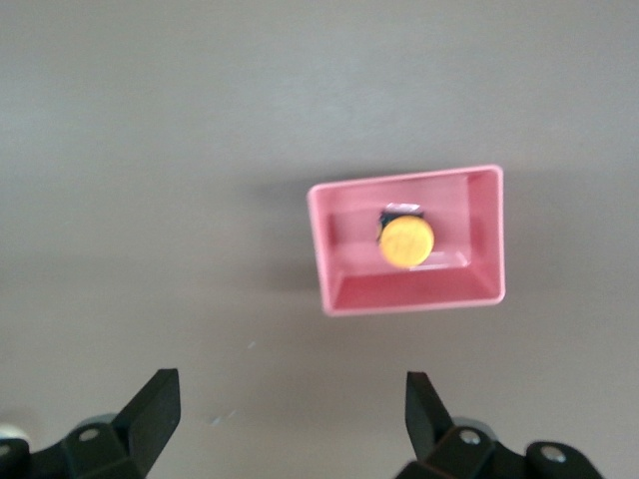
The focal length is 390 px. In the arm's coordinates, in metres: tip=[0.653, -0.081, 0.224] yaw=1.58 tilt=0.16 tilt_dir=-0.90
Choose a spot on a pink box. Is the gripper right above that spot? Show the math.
Pink box: pixel (460, 274)
Going straight down, the gripper lands at: (336, 254)
Offset right in the image ≈ 0.117 m
Offset up in the image ≈ -0.016 m
Image right, in the arm's axes = (cos(yaw), sin(yaw)) = (cos(1.58), sin(1.58)) = (-0.009, 1.000)
Image up, in the arm's axes = (-sin(yaw), cos(yaw)) = (-1.000, -0.009)
Move = offset right × image right + offset up × image up = 0.117 × (-0.009, 1.000) + (-0.016) × (-1.000, -0.009) = (0.015, 0.117) m
Goal = tip + move = (0.653, -0.081) + (0.015, 0.117) = (0.668, 0.036) m
Distance to move = √(0.015² + 0.117²) = 0.118 m
Lined up (within 0.02 m)? 0.118 ≥ 0.02, so no
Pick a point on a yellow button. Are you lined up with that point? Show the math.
Yellow button: pixel (406, 239)
Going straight down, the gripper lands at: (336, 254)
Offset right in the image ≈ 0.058 m
Offset up in the image ≈ 0.031 m
Image right, in the arm's axes = (cos(yaw), sin(yaw)) = (cos(1.58), sin(1.58)) = (-0.009, 1.000)
Image up, in the arm's axes = (-sin(yaw), cos(yaw)) = (-1.000, -0.009)
Move = offset right × image right + offset up × image up = 0.058 × (-0.009, 1.000) + 0.031 × (-1.000, -0.009) = (-0.032, 0.058) m
Goal = tip + move = (0.653, -0.081) + (-0.032, 0.058) = (0.621, -0.023) m
Distance to move = √((-0.032)² + 0.058²) = 0.066 m
Lined up (within 0.02 m)? 0.066 ≥ 0.02, so no
